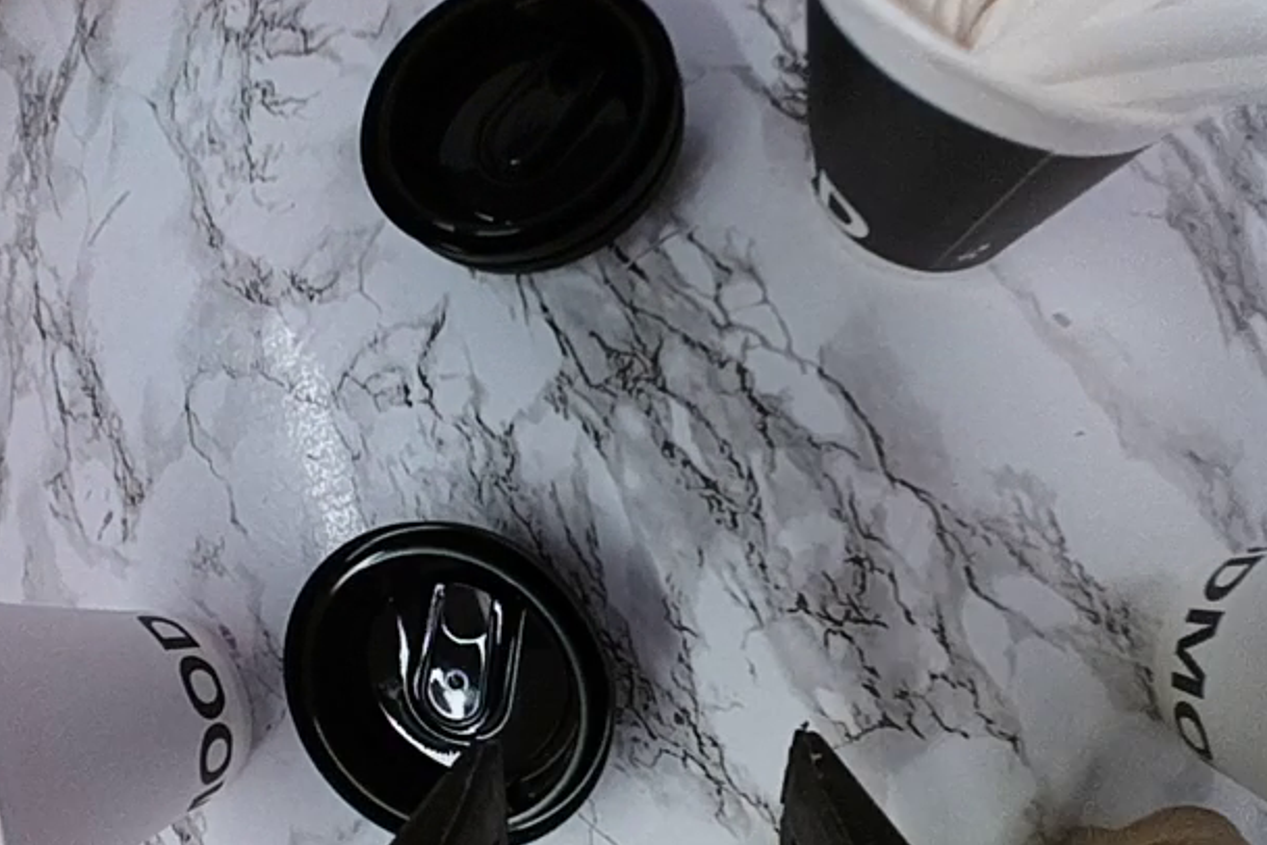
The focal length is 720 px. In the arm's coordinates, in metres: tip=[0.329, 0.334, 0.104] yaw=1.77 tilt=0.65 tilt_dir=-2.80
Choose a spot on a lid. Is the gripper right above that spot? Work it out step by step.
Lid: at (525, 119)
Spot straight below the gripper: (676, 670)
Offset right in the image ≈ -0.039 m
Offset up in the image ≈ 0.151 m
Image right, in the arm's axes = (cos(yaw), sin(yaw)) = (cos(1.77), sin(1.77)) = (-0.198, 0.980)
Image up, in the arm's axes = (-sin(yaw), cos(yaw)) = (-0.980, -0.198)
Move = offset right × image right + offset up × image up = -0.039 × (-0.198, 0.980) + 0.151 × (-0.980, -0.198) = (-0.140, -0.068) m
Goal = tip + move = (0.329, 0.334) + (-0.140, -0.068) = (0.189, 0.266) m
Length of the move = √((-0.140)² + (-0.068)²) = 0.156 m
Lined up (within 0.02 m)? 0.156 ≥ 0.02, so no
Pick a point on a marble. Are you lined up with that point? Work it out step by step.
Marble: at (887, 508)
Spot straight below the gripper: (676, 670)
Offset right in the image ≈ 0.056 m
Offset up in the image ≈ 0.042 m
Image right, in the arm's axes = (cos(yaw), sin(yaw)) = (cos(1.77), sin(1.77)) = (-0.198, 0.980)
Image up, in the arm's axes = (-sin(yaw), cos(yaw)) = (-0.980, -0.198)
Move = offset right × image right + offset up × image up = 0.056 × (-0.198, 0.980) + 0.042 × (-0.980, -0.198) = (-0.052, 0.047) m
Goal = tip + move = (0.329, 0.334) + (-0.052, 0.047) = (0.277, 0.381) m
Length of the move = √((-0.052)² + 0.047²) = 0.070 m
Lined up (within 0.02 m)? 0.070 ≥ 0.02, so no
